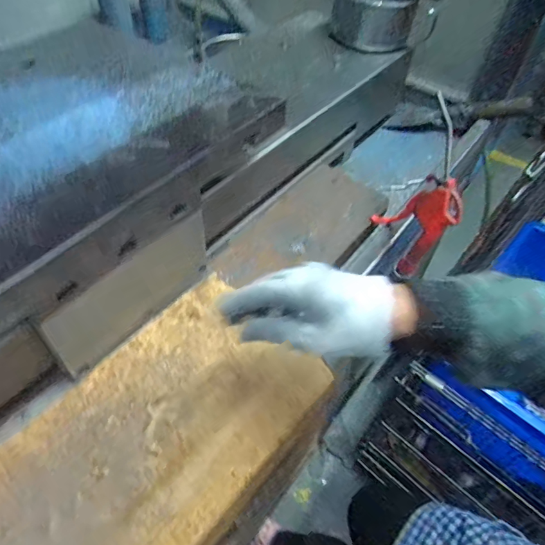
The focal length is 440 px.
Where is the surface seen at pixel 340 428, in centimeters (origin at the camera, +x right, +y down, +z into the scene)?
(18.3, 42.3, 117.9)

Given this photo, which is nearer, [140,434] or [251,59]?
[140,434]

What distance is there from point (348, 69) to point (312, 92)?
0.418ft

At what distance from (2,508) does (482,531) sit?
55.1 centimetres

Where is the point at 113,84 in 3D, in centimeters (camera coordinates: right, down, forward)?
(-17.0, -20.1, 46.6)

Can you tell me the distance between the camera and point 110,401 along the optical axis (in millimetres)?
394

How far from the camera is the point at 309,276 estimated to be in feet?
1.05

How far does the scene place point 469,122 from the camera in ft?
2.78

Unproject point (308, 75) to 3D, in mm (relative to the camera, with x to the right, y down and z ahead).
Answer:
(77, -424, 938)

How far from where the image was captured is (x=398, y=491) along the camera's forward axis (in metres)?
1.03

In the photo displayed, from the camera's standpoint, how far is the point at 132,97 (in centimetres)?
45.0

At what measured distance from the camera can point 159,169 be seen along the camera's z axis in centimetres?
37.5

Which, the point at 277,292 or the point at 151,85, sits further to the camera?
the point at 151,85

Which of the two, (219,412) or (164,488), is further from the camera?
(219,412)

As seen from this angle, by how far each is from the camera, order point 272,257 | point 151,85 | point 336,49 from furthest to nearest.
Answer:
point 336,49 → point 272,257 → point 151,85

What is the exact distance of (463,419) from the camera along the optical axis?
79.2cm

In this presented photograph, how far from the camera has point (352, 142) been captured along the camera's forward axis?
2.420 ft

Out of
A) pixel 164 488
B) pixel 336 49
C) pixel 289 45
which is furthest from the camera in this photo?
pixel 289 45

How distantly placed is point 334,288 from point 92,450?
24.6 cm

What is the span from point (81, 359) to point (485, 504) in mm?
889

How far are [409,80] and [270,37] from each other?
1.100ft

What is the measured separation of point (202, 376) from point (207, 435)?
0.06 m

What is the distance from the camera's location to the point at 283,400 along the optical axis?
0.42 meters
